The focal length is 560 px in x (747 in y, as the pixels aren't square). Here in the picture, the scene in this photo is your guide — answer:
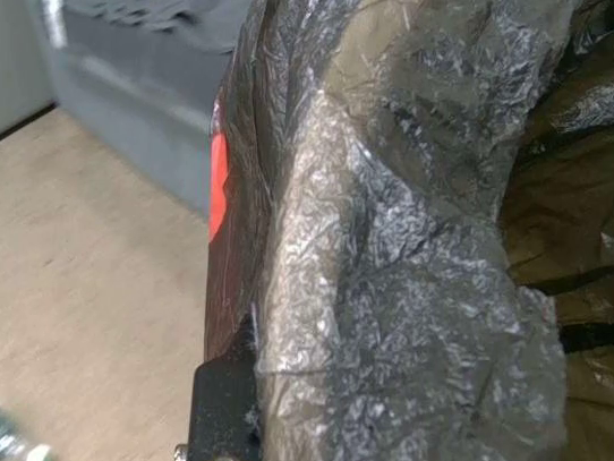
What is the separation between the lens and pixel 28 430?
2.285 feet

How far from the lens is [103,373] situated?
76.6 cm

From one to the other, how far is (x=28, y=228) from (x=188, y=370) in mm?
504

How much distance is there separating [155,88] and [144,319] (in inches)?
11.45

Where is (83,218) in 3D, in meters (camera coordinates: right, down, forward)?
(-0.449, -0.019, 1.054)

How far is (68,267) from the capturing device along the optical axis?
3.100ft

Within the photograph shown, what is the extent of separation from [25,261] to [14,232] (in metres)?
0.100

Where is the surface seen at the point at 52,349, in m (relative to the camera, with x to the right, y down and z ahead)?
(-0.399, 0.139, 0.805)

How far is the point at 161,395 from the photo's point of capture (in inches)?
28.93

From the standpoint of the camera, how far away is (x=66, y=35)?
1081mm

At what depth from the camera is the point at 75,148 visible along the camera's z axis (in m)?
1.253

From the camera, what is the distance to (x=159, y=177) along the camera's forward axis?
109.0 cm

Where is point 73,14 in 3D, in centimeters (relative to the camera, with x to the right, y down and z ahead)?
(-44.9, -31.0, 102.7)

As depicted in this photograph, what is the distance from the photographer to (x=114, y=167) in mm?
1176

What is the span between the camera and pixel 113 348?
2.639 feet

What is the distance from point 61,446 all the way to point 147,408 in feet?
0.391

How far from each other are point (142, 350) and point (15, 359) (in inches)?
8.12
